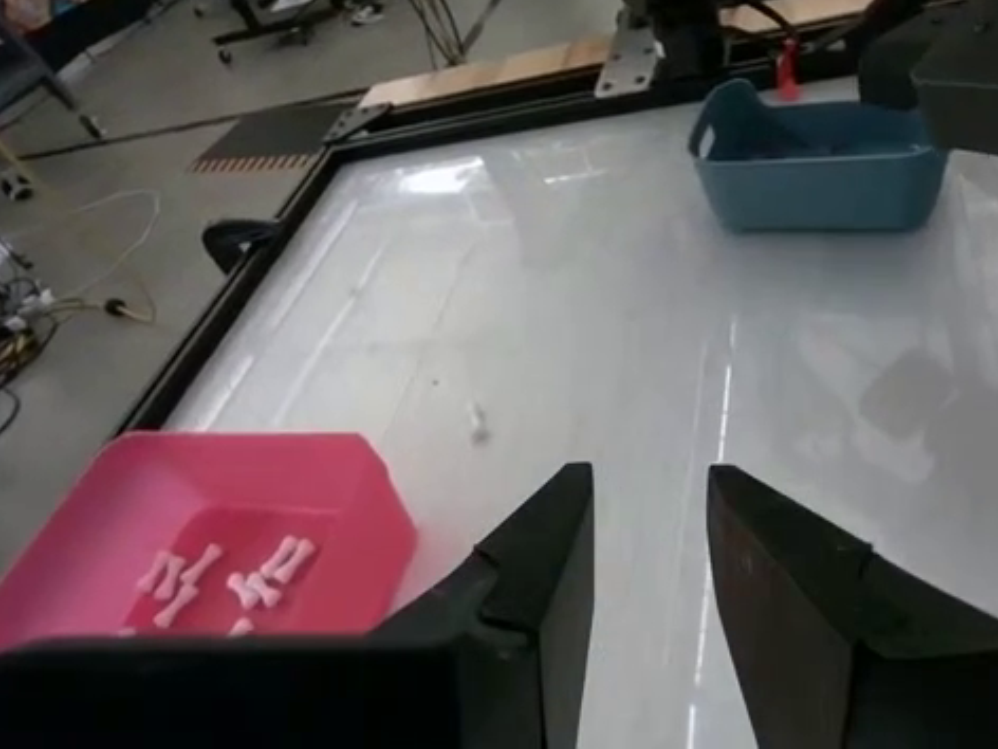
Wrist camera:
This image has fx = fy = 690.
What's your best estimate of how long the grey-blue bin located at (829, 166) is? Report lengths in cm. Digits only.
15.0
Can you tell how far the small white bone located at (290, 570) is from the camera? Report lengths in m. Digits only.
0.365
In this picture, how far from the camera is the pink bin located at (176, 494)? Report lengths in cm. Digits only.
40.6
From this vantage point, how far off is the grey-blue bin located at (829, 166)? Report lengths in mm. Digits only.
382
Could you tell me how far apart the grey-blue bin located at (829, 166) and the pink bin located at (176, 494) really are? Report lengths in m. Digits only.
0.426
